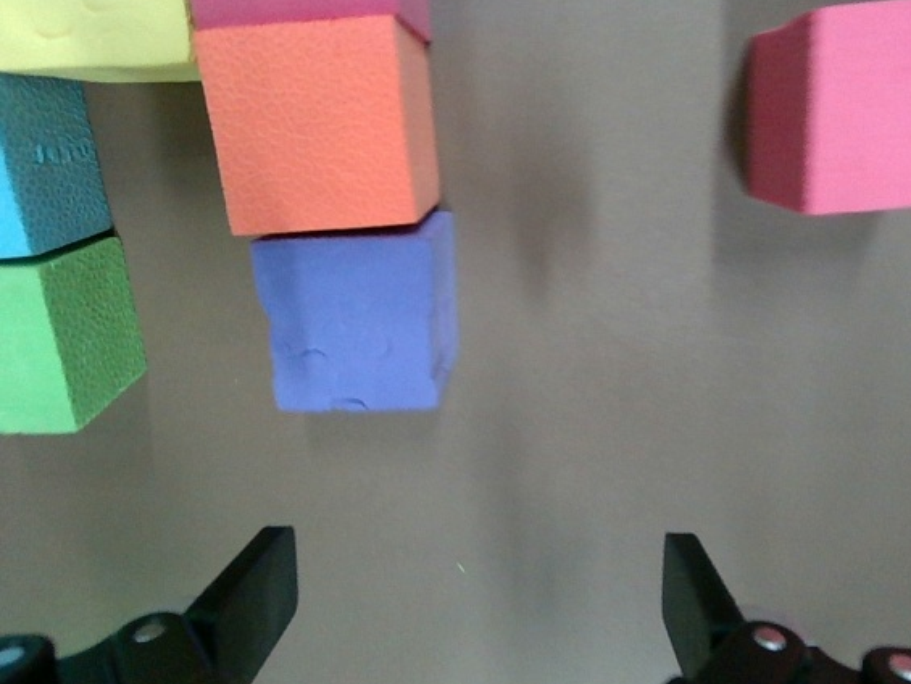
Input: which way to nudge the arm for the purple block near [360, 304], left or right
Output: Left
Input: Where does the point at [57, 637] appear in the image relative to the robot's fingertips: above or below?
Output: Below
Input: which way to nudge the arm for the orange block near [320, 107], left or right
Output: Left
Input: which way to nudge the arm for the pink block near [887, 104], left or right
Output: Right
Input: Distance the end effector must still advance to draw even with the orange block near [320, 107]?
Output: 29 millimetres
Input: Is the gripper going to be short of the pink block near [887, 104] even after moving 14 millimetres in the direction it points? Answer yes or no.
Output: Yes
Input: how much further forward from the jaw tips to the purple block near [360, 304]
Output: 37 millimetres
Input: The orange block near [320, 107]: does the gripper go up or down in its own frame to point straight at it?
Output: Up
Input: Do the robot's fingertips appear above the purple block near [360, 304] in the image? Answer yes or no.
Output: No
